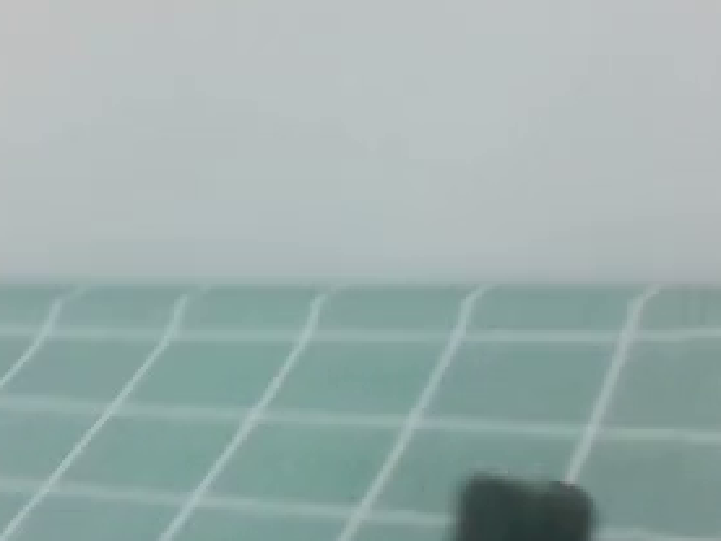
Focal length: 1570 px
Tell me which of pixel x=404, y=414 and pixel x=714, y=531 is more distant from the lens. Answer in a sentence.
I think pixel x=404, y=414.
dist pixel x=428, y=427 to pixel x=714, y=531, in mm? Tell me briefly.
95 millimetres or so.
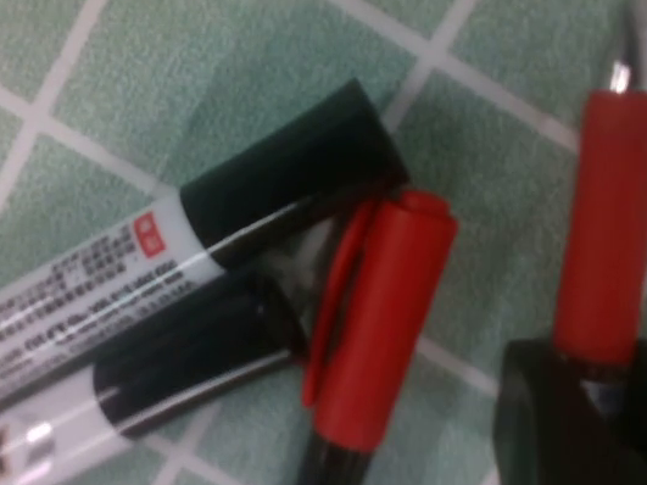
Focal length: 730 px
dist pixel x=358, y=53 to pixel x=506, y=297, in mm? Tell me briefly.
48 millimetres or so.
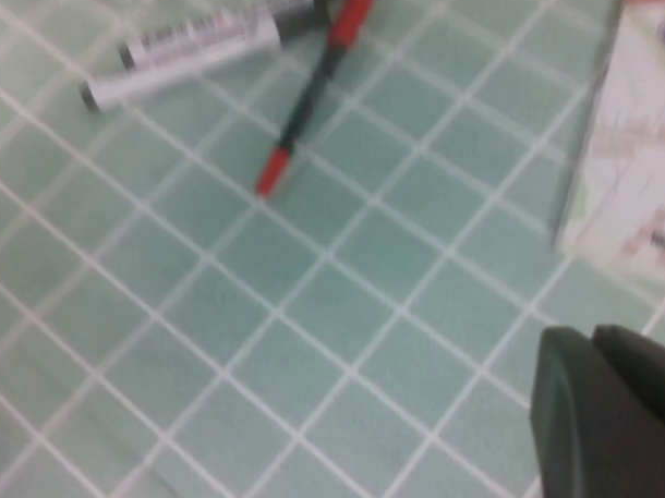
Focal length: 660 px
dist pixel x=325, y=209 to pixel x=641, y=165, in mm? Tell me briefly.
161 millimetres or so.
